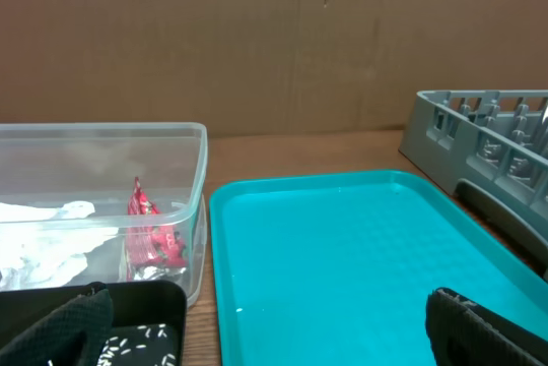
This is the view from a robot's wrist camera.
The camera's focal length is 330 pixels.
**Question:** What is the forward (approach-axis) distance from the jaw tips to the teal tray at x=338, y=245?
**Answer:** about 225 mm

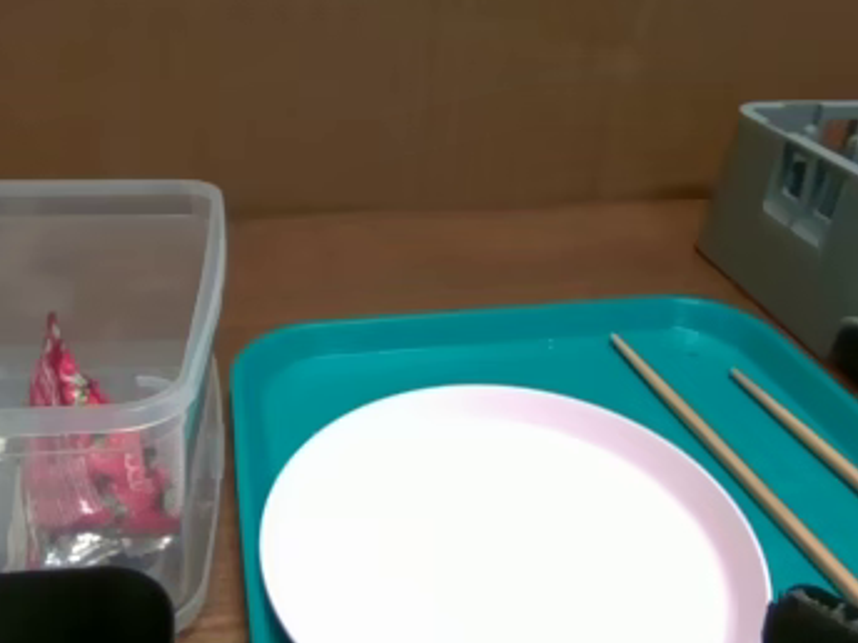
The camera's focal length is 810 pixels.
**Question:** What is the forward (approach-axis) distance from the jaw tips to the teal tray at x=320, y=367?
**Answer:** about 306 mm

